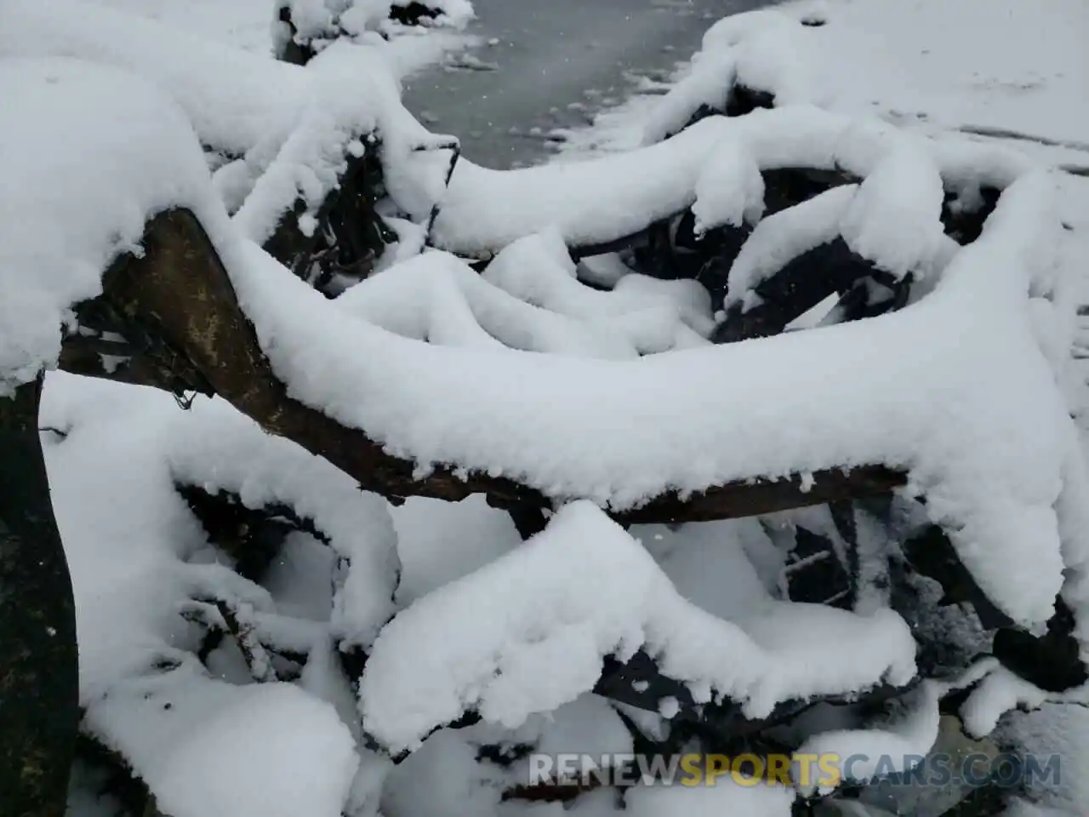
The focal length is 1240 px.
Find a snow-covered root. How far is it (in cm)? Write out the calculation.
Position in the image: (590, 625)
Edges: (377, 642), (909, 633)
Apparent span = √((909 - 377)² + (642 - 633)²) = 532 px
Real span ≈ 65.5 cm
Distance from the camera = focal length × real span / apparent span = 1240 × 65.5 / 532 = 152.7 cm
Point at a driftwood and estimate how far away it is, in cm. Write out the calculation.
Position in the image: (238, 374)
Edges: (95, 308), (898, 485)
Apparent span = √((898 - 95)² + (485 - 308)²) = 822 px
Real span ≈ 94.6 cm
Distance from the camera = focal length × real span / apparent span = 1240 × 94.6 / 822 = 142.7 cm
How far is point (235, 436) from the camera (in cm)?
185.3
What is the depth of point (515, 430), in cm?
160.4
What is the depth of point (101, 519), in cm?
188.2
